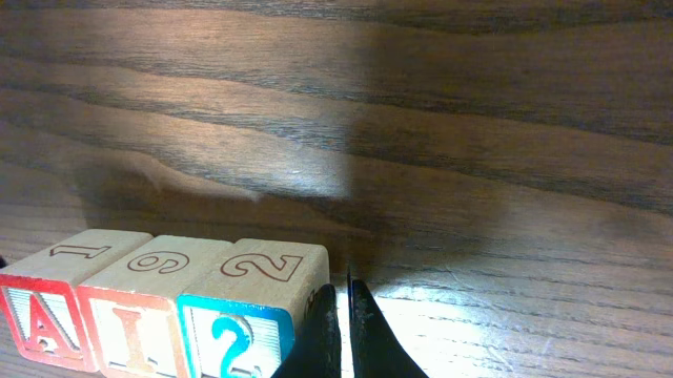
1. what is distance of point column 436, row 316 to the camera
The depth is 9.9 cm.
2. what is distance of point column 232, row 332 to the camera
The depth is 7.9 cm.
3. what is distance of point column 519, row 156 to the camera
The depth is 8.1 cm.
